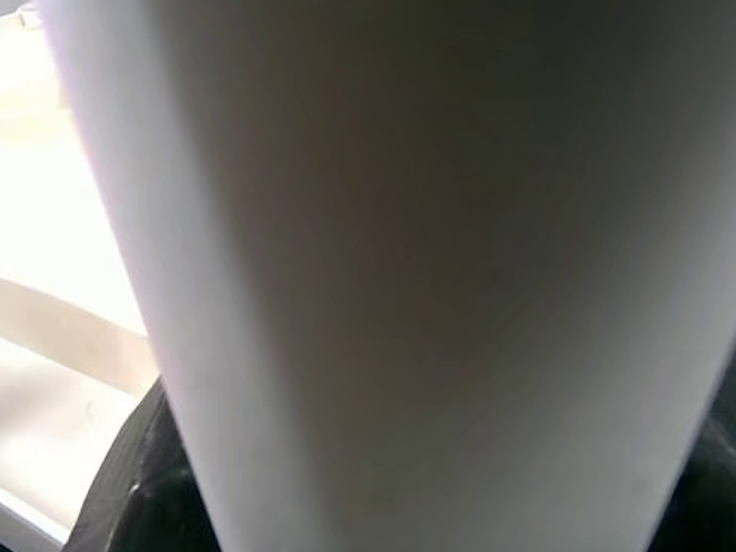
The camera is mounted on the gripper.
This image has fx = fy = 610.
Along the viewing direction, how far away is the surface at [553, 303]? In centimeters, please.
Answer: 5.0 cm
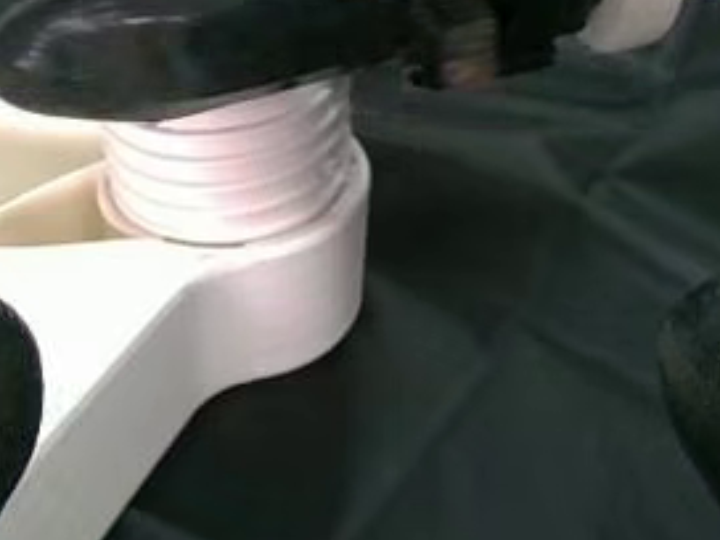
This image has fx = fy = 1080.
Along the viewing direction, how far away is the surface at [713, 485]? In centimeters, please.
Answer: 10.0 cm
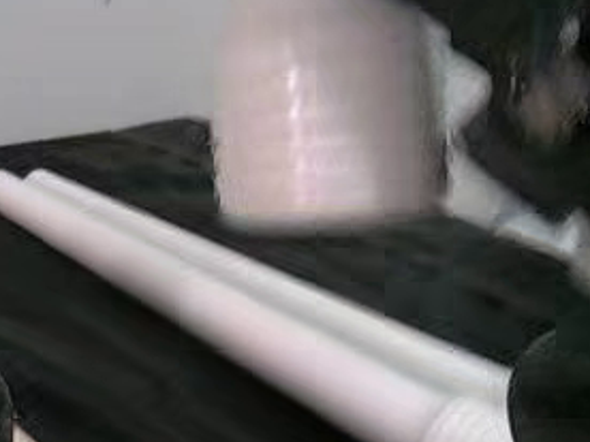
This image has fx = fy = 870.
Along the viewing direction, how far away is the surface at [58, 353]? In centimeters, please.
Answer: 41.7 cm
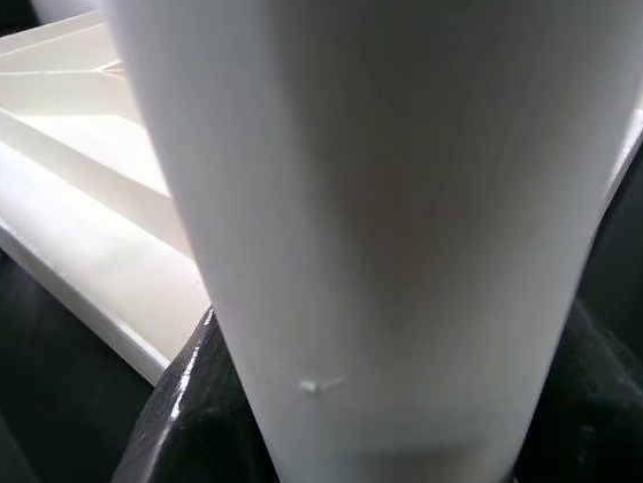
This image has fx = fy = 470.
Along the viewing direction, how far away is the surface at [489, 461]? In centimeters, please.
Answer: 5.8 cm
